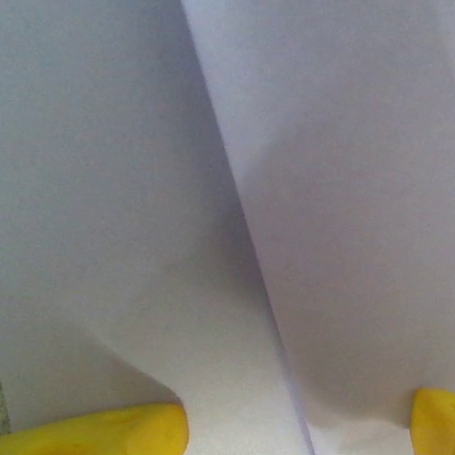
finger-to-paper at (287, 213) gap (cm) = 4.8
